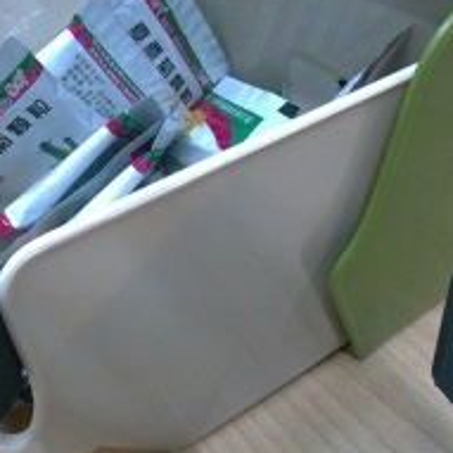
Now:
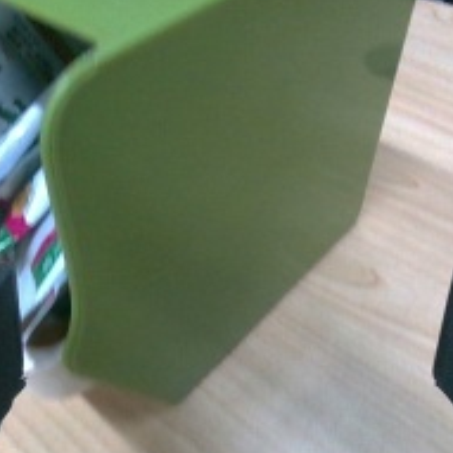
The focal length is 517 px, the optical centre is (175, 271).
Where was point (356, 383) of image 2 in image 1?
out of view
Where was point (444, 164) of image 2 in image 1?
out of view
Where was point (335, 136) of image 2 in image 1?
out of view
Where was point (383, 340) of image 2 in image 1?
out of view
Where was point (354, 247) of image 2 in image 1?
out of view
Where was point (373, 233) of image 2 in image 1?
out of view
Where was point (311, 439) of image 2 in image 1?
out of view
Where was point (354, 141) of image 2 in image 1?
out of view
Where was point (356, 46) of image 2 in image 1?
out of view
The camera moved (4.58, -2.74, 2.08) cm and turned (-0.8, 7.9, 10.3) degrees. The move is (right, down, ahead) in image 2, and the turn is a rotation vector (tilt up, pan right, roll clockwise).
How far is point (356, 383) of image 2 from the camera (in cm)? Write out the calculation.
Match in image 1: out of view, so can't triangulate
Depth ≈ 17.9 cm
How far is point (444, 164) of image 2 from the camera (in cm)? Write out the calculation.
Match in image 1: out of view, so can't triangulate
Depth ≈ 24.9 cm
